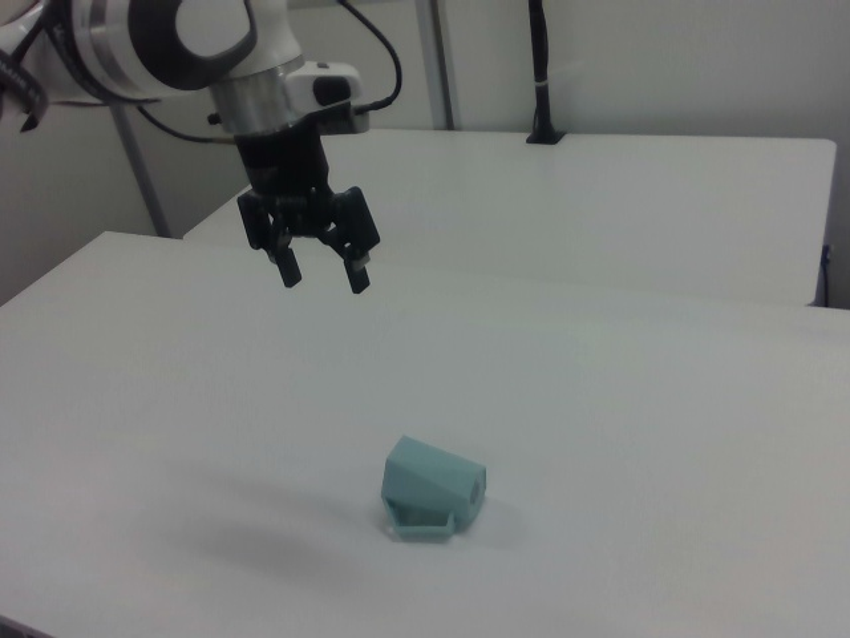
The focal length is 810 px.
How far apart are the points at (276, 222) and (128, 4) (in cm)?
25.2
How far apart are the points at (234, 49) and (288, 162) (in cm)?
12.0
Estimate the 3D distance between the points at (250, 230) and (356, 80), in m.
0.199
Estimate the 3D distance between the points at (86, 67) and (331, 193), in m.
0.224
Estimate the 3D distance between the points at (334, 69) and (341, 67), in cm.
1.9
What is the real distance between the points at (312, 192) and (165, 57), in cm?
18.9
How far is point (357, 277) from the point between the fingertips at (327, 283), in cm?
5.3
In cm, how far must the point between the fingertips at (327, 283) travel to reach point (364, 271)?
5.8
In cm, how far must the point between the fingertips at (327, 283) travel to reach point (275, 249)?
6.2
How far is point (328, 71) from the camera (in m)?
0.703
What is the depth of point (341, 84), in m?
0.701
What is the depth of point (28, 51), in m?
0.619
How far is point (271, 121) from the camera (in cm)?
69.1
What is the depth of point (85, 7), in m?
0.600
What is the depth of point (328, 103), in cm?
70.5
